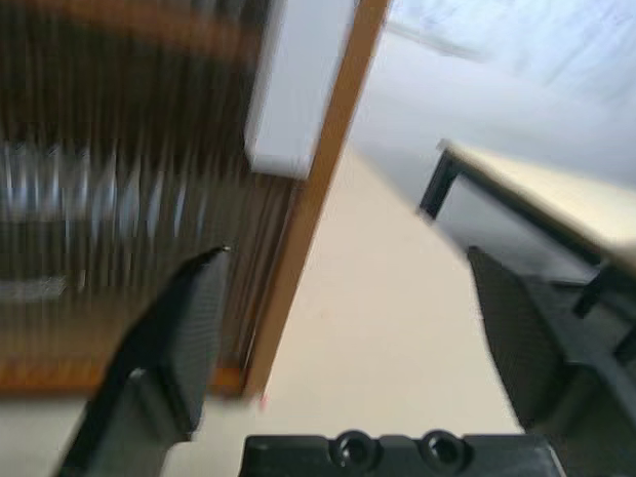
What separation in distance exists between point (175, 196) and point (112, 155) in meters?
0.025

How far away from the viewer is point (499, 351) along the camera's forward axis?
3.74 inches

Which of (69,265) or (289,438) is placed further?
(69,265)

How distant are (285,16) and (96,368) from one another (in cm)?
16.8

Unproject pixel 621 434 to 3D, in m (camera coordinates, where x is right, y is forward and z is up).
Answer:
(0.047, 0.063, -0.030)

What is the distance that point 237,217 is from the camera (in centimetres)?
15.5

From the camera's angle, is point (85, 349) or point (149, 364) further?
point (85, 349)

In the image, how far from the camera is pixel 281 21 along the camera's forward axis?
0.365ft

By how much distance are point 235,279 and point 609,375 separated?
0.134 meters

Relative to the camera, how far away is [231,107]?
133 mm

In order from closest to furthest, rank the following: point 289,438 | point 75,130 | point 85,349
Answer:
point 289,438, point 75,130, point 85,349

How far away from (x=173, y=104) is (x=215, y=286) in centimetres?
6.6

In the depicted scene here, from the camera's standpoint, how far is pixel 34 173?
0.428ft

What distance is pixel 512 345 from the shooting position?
89 mm

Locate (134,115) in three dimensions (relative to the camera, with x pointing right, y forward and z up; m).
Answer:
(-0.059, 0.128, 0.039)

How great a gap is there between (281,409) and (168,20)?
0.620ft

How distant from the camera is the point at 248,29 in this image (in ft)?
0.397

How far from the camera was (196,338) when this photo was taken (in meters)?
0.083

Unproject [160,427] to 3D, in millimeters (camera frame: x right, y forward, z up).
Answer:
(-30, 75, -35)

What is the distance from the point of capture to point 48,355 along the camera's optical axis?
0.174 meters

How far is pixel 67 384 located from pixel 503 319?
0.597 feet

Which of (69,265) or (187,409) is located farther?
(69,265)

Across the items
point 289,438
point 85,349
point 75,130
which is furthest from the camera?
point 85,349
